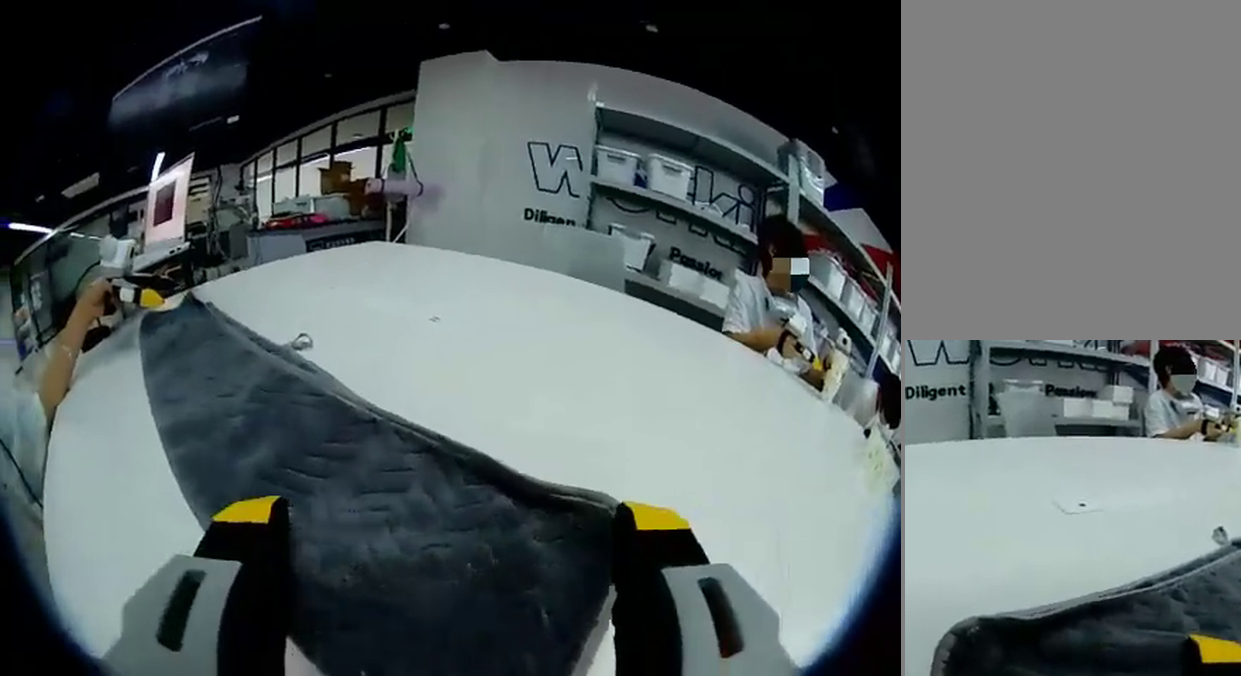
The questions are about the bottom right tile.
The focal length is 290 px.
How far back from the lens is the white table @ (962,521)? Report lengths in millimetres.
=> 354 mm
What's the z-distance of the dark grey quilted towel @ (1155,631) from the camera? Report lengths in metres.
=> 0.178 m
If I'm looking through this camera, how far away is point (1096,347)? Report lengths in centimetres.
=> 303.3 cm
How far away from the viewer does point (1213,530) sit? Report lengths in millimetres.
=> 380 mm
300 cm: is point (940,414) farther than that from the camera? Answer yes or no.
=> no
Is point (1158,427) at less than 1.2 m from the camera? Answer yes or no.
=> no
